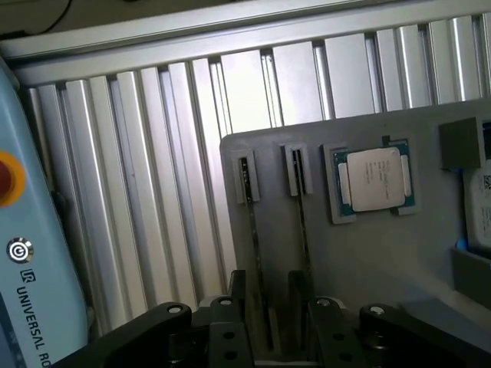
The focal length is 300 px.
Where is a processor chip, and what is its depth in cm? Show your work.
Location: (374, 169)
Endpoints: (373, 149), (379, 208)
Size in pixels = sqrt((379 - 373)^2 + (208 - 149)^2) = 59 px
True size: about 4.2 cm
Depth = focal length * true size / size in pixels = 300 * 4.2 / 59 = 21.4 cm
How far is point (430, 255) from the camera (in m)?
0.227
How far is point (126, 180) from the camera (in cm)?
23.6
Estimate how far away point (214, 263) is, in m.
0.236
